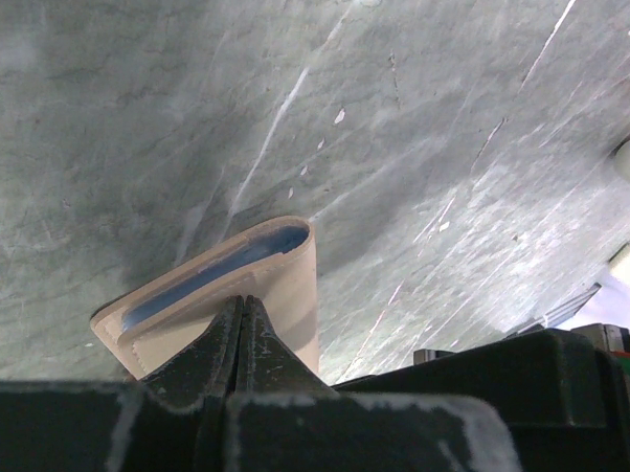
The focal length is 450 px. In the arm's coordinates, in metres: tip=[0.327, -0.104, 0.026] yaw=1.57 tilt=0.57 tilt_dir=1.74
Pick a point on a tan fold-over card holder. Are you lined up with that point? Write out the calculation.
Tan fold-over card holder: pixel (260, 265)
Going straight down, the gripper lands at: (216, 266)
Offset right in the image ≈ 0.007 m
Offset up in the image ≈ 0.012 m
Image right, in the arm's axes = (cos(yaw), sin(yaw)) = (cos(1.57), sin(1.57)) = (0.001, 1.000)
Image up, in the arm's axes = (-sin(yaw), cos(yaw)) = (-1.000, 0.001)
Move = offset right × image right + offset up × image up = 0.007 × (0.001, 1.000) + 0.012 × (-1.000, 0.001) = (-0.012, 0.007) m
Target = tip + move = (0.327, -0.104) + (-0.012, 0.007) = (0.315, -0.097) m
Length of the move = √((-0.012)² + 0.007²) = 0.014 m
Lined up (within 0.02 m)? 0.014 < 0.02, so yes
